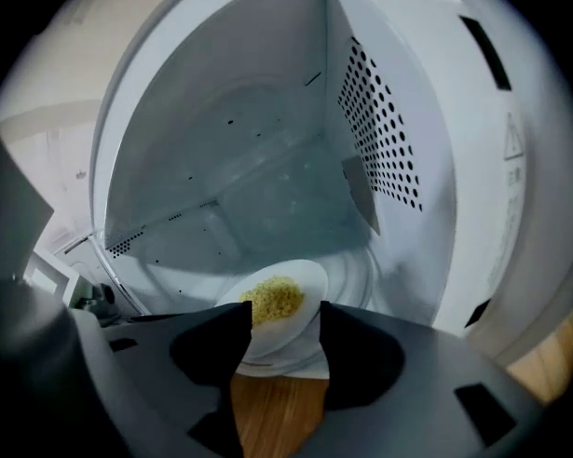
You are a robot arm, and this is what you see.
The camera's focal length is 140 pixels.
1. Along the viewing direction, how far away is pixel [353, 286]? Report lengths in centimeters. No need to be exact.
13 cm
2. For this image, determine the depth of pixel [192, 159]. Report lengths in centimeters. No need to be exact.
14 cm
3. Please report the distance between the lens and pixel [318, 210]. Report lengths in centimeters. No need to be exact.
28 cm
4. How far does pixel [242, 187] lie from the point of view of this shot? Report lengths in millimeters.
298 mm
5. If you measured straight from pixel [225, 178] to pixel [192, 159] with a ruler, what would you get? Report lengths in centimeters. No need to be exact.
10 cm
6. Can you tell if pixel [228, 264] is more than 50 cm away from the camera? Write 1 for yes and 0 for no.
0
